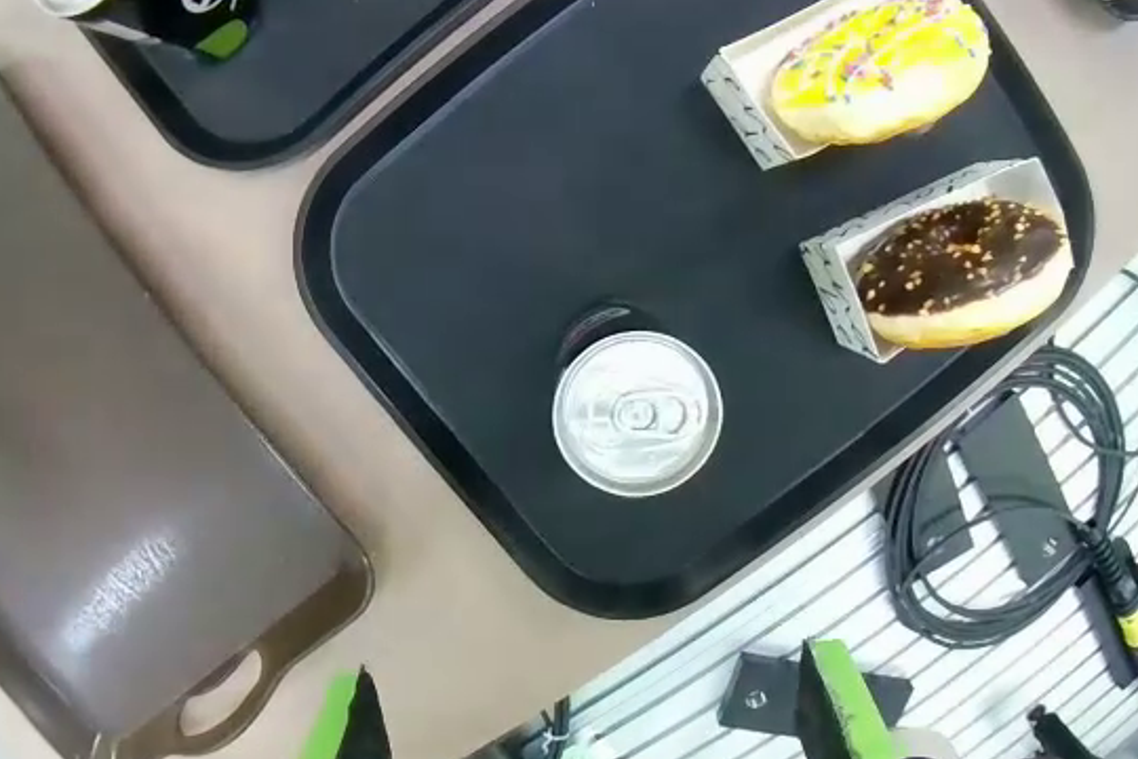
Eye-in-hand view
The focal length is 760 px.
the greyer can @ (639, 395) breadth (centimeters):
5.2
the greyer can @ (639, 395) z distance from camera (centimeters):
22.8
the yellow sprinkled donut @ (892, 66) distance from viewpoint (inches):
8.4
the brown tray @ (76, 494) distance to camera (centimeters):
37.4
